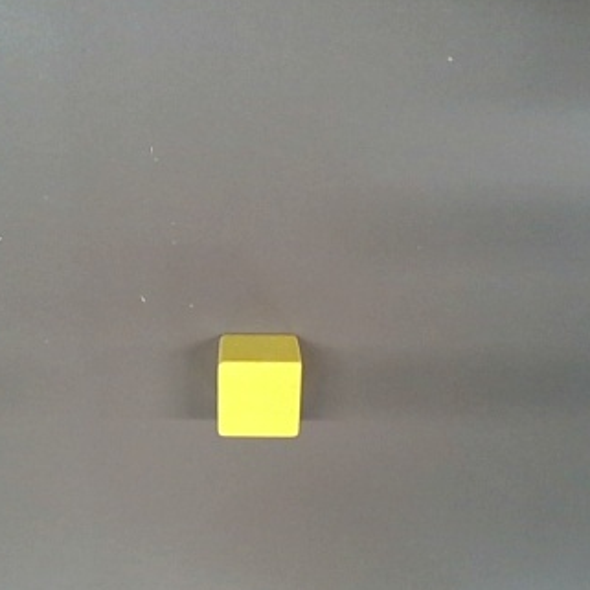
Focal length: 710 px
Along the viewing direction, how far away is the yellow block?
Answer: 0.417 m
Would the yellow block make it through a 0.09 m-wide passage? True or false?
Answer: True
